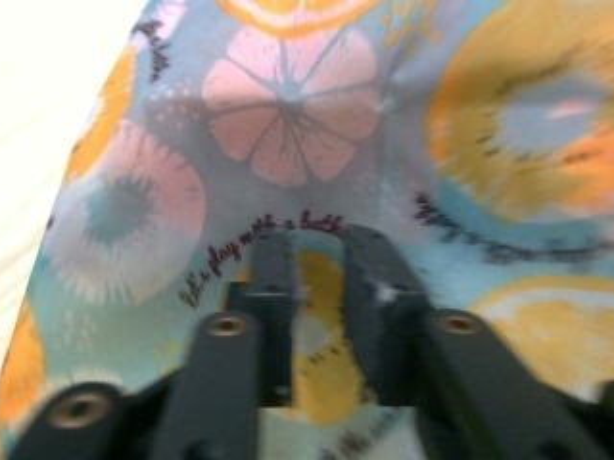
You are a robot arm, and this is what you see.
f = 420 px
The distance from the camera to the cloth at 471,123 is 4.9 in.
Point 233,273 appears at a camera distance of 4.5 in.
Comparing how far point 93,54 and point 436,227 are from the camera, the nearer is point 436,227.
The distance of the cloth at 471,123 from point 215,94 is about 3.0 in.
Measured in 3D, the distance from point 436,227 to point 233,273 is 2.2 in.
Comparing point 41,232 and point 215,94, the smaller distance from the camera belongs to point 215,94.
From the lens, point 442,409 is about 2.5 in away.
